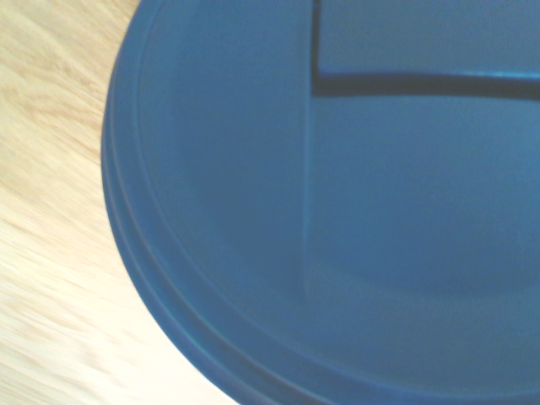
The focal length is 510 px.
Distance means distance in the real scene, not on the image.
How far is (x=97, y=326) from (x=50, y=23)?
239 mm

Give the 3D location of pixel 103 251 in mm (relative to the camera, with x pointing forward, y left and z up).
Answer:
(416, 136, -43)

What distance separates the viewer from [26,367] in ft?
1.352

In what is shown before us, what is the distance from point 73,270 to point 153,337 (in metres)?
0.090

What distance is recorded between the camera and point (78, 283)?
41.3cm

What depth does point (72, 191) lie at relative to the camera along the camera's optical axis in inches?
15.75

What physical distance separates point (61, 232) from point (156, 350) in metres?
0.131

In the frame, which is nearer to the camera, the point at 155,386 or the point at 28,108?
the point at 28,108

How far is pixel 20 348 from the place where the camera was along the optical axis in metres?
0.408

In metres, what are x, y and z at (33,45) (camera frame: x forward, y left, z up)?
(0.372, 0.171, 0.110)

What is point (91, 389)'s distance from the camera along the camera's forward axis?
1.418ft

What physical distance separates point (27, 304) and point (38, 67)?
7.14 inches

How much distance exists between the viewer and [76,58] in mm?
383

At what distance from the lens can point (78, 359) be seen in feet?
1.393

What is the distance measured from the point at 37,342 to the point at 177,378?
121 mm

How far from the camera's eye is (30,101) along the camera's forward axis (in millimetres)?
379

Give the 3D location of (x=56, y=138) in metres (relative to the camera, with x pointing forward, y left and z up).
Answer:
(0.389, 0.162, 0.045)

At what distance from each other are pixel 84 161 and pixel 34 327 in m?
0.138

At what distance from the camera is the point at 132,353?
1.438 feet
